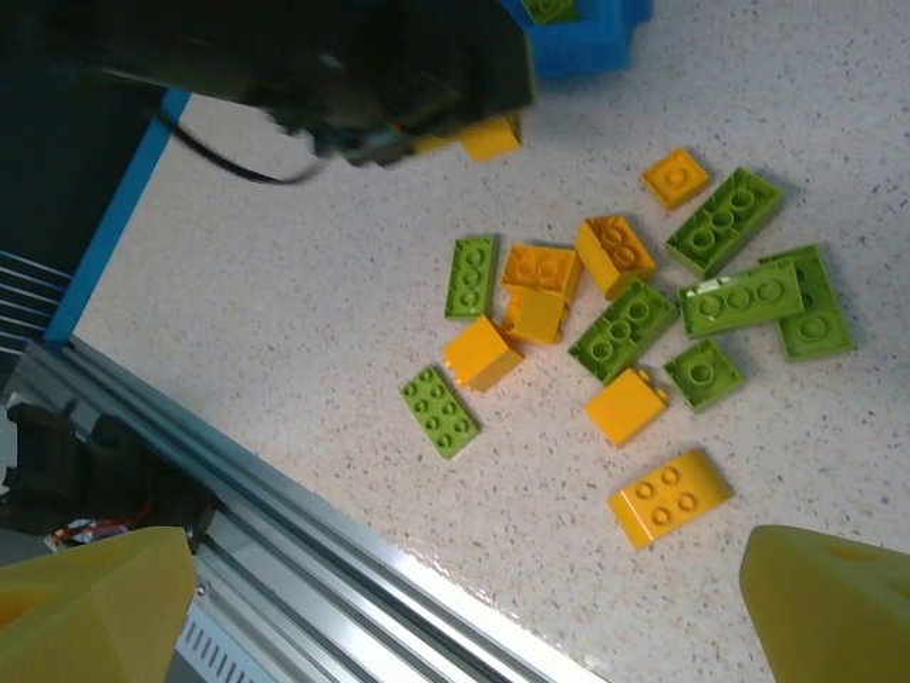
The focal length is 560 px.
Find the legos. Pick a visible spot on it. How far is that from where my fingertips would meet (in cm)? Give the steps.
Where the fingertips would meet: at (465, 554), depth ≈ 9.3 cm
Legos: at (622, 327), depth ≈ 34.8 cm
Ahead = object depth - fingertip depth = 34.8 - 9.3 = 25.5 cm
Right of the fingertips ≈ 10.2 cm
Down from the fingertips ≈ -4.7 cm
Total distance = √(ahead² + right² + down²) = √(25.5² + 10.2² + (-4.7)²) = 27.9 cm
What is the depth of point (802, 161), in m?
0.34
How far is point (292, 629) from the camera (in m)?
0.41
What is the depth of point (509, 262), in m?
0.39
